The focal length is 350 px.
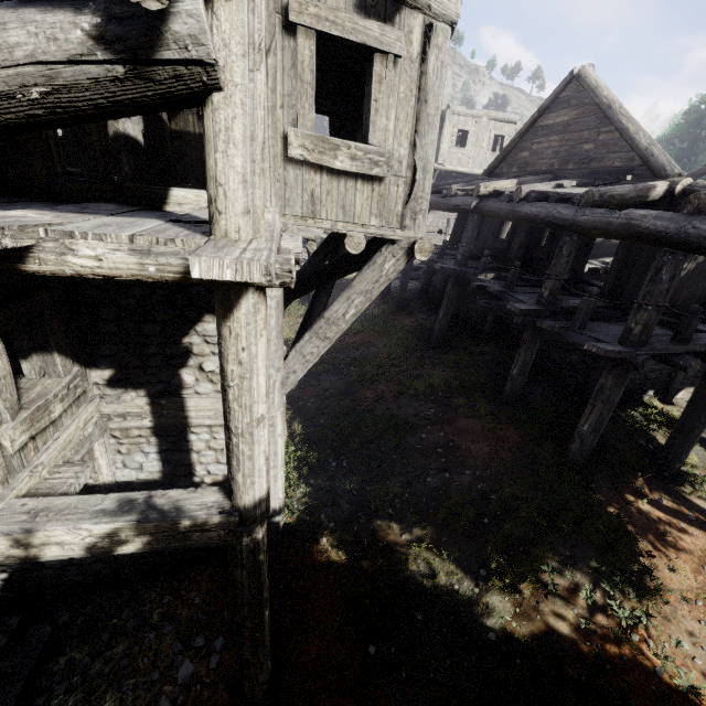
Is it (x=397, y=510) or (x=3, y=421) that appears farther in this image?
(x=397, y=510)

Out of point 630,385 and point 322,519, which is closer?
point 322,519

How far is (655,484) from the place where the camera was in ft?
25.3

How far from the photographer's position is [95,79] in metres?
2.04

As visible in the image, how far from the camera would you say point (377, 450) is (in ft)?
28.7

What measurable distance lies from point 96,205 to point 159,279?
1902 millimetres

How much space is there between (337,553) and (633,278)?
30.7 feet

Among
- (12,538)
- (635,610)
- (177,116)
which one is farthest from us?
(177,116)

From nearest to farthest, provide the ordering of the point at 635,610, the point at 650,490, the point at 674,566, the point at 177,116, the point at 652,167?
the point at 635,610
the point at 674,566
the point at 650,490
the point at 652,167
the point at 177,116

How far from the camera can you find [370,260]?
5.35 m

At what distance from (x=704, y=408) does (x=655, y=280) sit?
328 centimetres

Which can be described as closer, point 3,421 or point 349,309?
point 3,421

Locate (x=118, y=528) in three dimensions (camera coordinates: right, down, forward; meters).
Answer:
(-2.28, 1.71, 3.43)

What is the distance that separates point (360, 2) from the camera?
157 inches

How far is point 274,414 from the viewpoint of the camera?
580cm

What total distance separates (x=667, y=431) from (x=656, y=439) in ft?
1.72

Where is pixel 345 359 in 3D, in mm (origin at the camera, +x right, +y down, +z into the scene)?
(-269, 228, 13258)

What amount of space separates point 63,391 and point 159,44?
157 inches

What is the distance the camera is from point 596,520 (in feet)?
20.9

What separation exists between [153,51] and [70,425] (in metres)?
4.39

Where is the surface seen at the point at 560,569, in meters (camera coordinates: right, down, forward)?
(3.44, 3.58, 5.83)

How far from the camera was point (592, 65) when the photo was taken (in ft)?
35.5

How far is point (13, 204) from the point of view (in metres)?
3.30
